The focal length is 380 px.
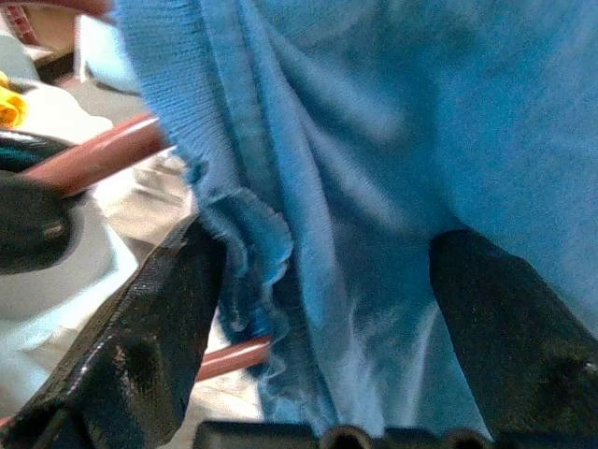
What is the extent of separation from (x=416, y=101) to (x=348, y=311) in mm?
54

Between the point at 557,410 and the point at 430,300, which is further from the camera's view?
the point at 430,300

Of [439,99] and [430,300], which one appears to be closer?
[439,99]

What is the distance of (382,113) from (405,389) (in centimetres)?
8.4

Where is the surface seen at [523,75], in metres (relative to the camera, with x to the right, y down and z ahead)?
(0.046, -0.029, 0.077)

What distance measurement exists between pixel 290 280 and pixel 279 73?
45 millimetres

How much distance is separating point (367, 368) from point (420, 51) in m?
0.086

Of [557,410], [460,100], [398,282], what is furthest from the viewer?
[398,282]

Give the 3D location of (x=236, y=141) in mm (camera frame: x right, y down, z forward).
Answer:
(-12, -16, 77)

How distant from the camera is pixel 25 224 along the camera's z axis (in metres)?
0.074

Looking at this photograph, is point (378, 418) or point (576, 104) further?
point (378, 418)

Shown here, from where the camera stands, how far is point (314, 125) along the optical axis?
0.261 feet

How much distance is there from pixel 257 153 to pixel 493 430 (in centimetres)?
7.1

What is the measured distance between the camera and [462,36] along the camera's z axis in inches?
2.99

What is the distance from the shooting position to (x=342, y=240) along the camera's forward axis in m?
0.093

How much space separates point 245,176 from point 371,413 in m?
0.089

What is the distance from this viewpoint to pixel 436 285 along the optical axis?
99 mm

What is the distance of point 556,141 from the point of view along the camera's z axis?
7.9cm

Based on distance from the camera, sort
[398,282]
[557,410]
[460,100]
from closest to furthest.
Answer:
[557,410] < [460,100] < [398,282]

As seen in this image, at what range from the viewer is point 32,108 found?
511 millimetres

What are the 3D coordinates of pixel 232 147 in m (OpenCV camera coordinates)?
(-0.013, -0.015, 0.077)

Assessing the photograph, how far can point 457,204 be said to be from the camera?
0.090 meters

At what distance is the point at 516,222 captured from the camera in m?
0.086
